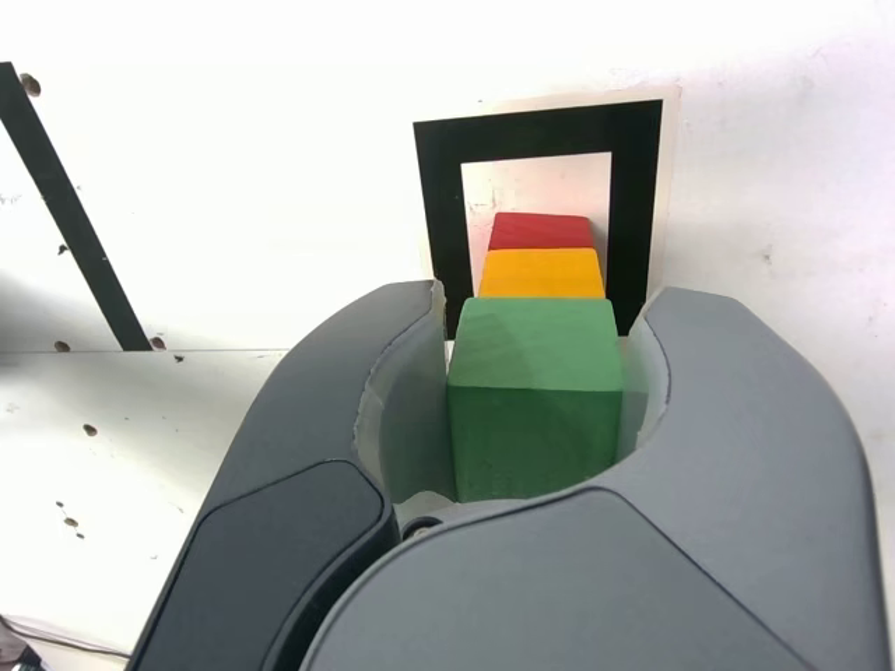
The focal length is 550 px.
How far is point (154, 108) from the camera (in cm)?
23.4
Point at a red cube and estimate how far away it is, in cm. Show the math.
Pixel: (543, 232)
Endpoints: (491, 231), (592, 231)
Apparent size = 592 - 491 = 101 px
Actual size ~ 4.1 cm
Depth = focal length * actual size / apparent size = 550 * 4.1 / 101 = 22.3 cm
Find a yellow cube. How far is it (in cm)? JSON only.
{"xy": [543, 274], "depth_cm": 18.5}
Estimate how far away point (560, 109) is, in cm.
21.2
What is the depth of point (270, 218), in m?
0.255
